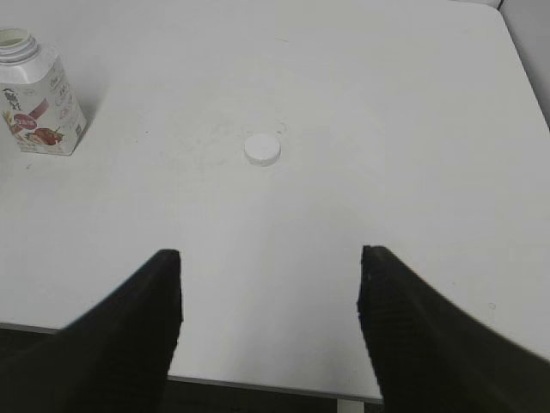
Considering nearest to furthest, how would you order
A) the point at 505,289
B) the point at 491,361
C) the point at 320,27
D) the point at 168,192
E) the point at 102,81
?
the point at 491,361
the point at 505,289
the point at 168,192
the point at 102,81
the point at 320,27

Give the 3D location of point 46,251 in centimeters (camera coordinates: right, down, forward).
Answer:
(-19.2, 5.0, 35.5)

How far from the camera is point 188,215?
1.255 feet

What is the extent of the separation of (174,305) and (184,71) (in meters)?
0.430

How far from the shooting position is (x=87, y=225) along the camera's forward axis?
1.219ft

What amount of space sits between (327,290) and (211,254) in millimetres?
102

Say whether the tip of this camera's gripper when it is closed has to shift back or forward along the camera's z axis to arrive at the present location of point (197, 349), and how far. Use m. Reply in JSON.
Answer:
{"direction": "forward", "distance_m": 0.193}

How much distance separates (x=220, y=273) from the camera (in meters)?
0.351

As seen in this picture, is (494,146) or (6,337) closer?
(6,337)

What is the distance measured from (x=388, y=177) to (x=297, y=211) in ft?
0.324

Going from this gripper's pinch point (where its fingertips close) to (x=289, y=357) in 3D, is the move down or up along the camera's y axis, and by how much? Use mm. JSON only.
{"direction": "down", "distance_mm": 97}

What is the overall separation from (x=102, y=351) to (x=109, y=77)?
0.470 metres

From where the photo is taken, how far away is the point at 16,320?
320mm

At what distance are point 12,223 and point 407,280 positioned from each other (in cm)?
37.6

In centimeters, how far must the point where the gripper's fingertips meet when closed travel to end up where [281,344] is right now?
21.6

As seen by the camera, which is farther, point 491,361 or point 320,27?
point 320,27

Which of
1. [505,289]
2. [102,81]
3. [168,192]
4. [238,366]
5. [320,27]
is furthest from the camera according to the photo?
[320,27]

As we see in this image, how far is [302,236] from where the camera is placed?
14.70 inches

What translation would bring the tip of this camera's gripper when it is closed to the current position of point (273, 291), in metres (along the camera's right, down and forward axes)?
(-0.002, 0.056, 0.221)

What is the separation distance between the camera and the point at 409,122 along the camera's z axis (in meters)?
0.459

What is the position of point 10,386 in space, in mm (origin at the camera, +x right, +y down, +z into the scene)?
(-38, 28, 61)

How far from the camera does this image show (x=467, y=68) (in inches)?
20.25

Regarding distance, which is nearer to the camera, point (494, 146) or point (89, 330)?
point (89, 330)

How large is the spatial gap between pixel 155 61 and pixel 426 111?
31.8 centimetres

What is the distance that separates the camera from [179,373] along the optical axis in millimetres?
303

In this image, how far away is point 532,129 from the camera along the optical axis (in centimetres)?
45.8

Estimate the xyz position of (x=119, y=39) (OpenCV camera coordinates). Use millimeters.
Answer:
(-196, -188, 526)
